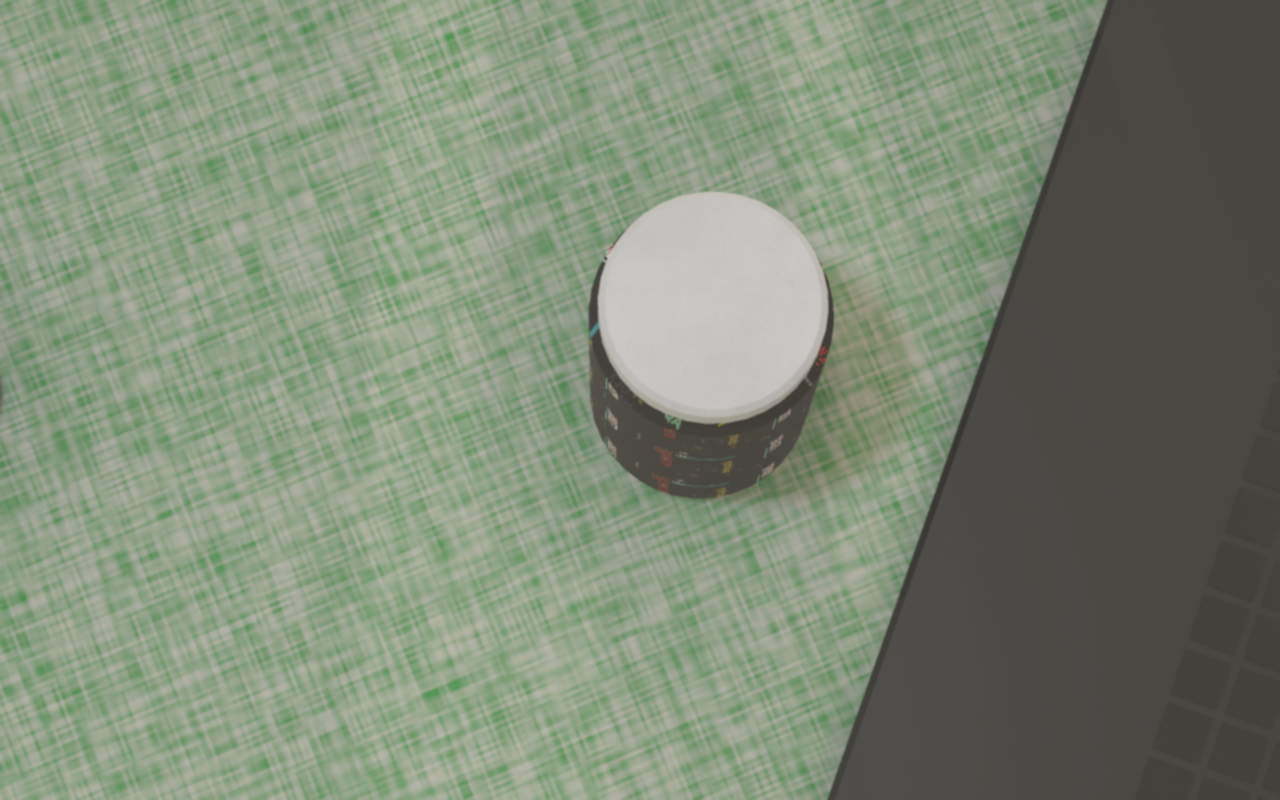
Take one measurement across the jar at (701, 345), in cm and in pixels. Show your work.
True size ≈ 7.2 cm
Edges: (589, 345), (830, 345)
Size in the image = 830 - 589 = 241 px
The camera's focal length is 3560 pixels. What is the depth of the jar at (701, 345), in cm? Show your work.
Depth = focal length * true size / size in the image = 3560 * 7.2 / 241 = 106.4 cm
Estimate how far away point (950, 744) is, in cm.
116.7
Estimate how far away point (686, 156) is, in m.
1.212
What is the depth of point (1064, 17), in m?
1.222
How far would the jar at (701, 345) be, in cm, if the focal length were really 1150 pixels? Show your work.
Depth = focal length * true size / size in the image = 1150 * 7.2 / 241 = 34.4 cm
